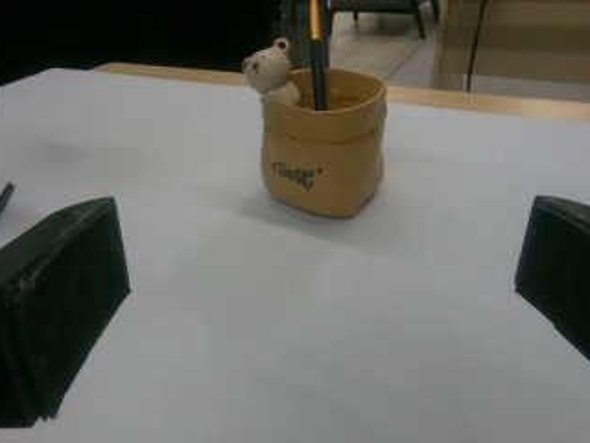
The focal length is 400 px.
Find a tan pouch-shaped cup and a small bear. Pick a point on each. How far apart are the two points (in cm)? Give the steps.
Tan pouch-shaped cup: at (321, 152), depth ≈ 23.7 cm
Small bear: at (268, 69), depth ≈ 23.0 cm
Offset in the image plane ≈ 5.6 cm
Depth offset = 23.7 − 23.0 = 0.7 cm
Total distance = √(offset in the image plane² + depth offset²) = √(5.6² + 0.7²) = 5.6 cm
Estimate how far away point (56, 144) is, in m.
0.403
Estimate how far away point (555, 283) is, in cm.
8.1
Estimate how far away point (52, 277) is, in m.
0.065
